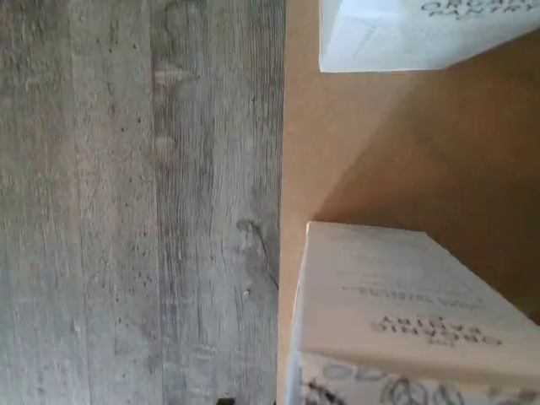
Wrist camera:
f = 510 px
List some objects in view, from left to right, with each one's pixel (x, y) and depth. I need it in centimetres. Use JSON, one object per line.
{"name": "white cardboard box", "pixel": [356, 35], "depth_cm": 15.8}
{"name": "white cardboard box", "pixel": [382, 315], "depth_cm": 13.3}

